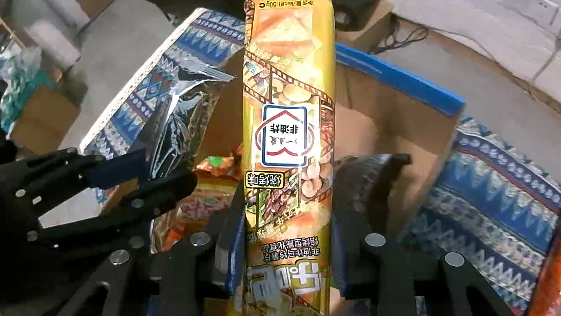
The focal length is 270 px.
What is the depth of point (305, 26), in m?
0.110
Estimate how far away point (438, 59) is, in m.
0.762
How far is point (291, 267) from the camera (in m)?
0.094
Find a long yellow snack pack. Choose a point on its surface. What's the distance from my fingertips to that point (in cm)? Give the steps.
Where the fingertips would meet: at (289, 196), depth ≈ 12.9 cm
Long yellow snack pack: at (290, 32), depth ≈ 11.0 cm
Forward = object depth - fingertip depth = 11.0 - 12.9 = -1.9 cm
Right of the fingertips ≈ 0.0 cm
Down from the fingertips ≈ -7.5 cm
Straight-line distance = sqrt(forward^2 + right^2 + down^2) = sqrt((-1.9)^2 + 0.0^2 + (-7.5)^2) = 7.7 cm
